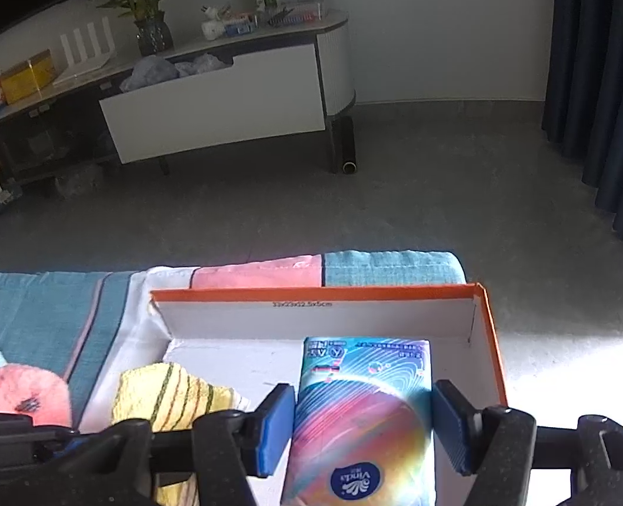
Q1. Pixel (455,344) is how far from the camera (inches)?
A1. Around 10.6 inches.

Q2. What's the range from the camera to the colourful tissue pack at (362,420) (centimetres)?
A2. Around 11.2 centimetres.

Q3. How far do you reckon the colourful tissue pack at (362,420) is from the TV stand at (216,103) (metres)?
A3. Around 1.075 metres.

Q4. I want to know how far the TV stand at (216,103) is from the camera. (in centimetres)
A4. Around 106.3 centimetres.

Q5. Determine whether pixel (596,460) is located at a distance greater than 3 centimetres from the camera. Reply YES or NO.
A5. YES.

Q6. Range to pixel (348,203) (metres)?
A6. Around 1.161 metres.

